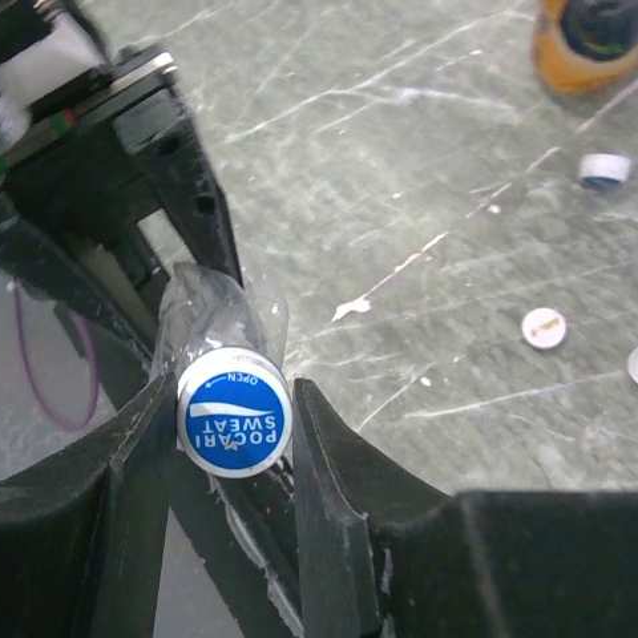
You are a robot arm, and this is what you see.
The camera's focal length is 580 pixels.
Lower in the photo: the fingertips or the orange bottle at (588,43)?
In the photo, the fingertips appear lower than the orange bottle at (588,43).
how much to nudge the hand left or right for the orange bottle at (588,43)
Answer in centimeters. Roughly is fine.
Roughly 21 centimeters right for the orange bottle at (588,43).
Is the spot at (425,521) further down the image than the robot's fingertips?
Yes.
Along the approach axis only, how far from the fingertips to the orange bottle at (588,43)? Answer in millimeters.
271 millimeters forward.
